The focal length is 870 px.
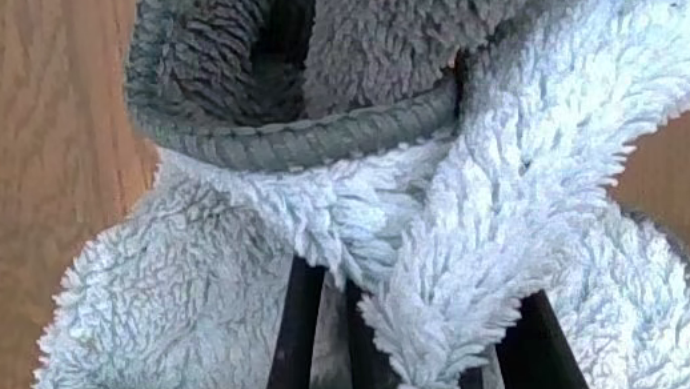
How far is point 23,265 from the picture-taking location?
513 millimetres

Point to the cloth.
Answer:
[540, 128]

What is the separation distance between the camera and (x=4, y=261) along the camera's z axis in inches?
20.15

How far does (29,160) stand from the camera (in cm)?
48.8

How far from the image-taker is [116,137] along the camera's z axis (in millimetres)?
485
